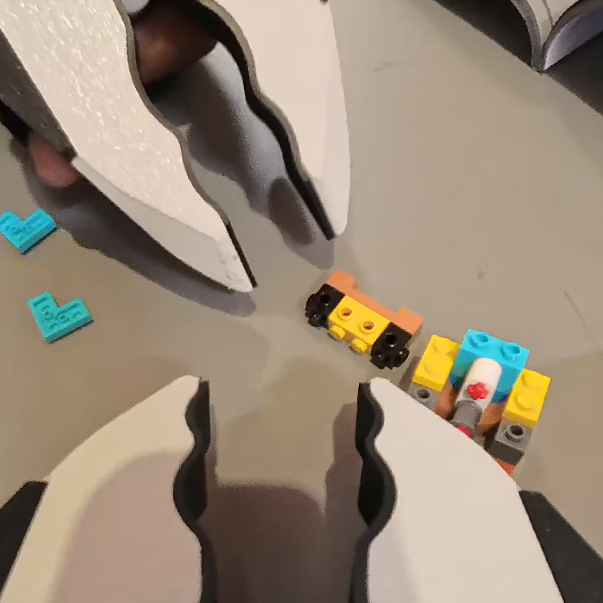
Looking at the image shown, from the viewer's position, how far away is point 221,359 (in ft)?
0.580

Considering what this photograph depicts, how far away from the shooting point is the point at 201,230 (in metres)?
0.157

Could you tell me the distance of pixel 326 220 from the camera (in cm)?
16.9

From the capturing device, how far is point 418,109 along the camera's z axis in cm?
23.0

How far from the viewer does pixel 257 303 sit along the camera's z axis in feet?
0.614

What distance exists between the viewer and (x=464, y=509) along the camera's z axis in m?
0.086

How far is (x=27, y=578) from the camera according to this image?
0.069 meters

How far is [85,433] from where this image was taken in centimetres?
16.5

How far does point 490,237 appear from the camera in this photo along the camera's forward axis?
0.196m
